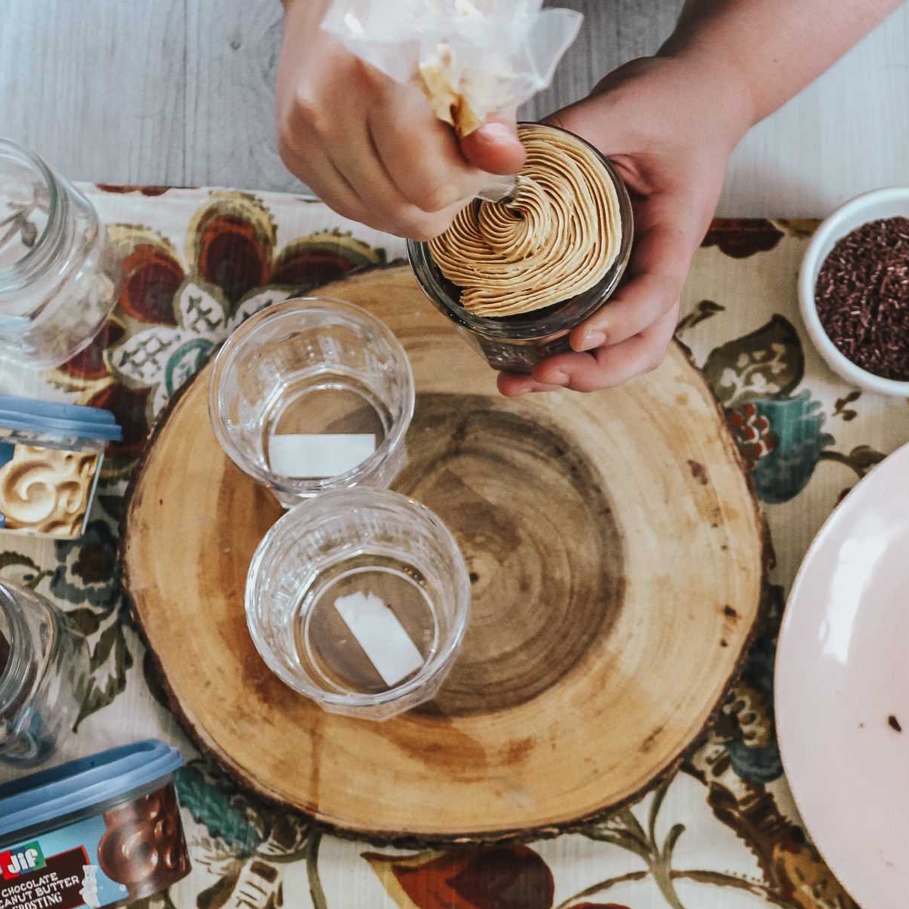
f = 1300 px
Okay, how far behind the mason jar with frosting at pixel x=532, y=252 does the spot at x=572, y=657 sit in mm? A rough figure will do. 113 millimeters
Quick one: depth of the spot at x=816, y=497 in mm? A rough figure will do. 672 millimeters
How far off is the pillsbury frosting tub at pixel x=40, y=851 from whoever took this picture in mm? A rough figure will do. 589 millimeters
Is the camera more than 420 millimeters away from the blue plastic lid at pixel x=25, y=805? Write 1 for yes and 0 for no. 1
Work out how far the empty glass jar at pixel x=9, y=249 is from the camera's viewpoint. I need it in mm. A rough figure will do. 664 millimeters
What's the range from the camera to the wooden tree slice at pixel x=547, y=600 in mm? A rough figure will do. 605 millimeters
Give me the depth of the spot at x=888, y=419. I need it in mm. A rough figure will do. 677 millimeters
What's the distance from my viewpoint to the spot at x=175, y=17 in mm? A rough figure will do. 765 millimeters
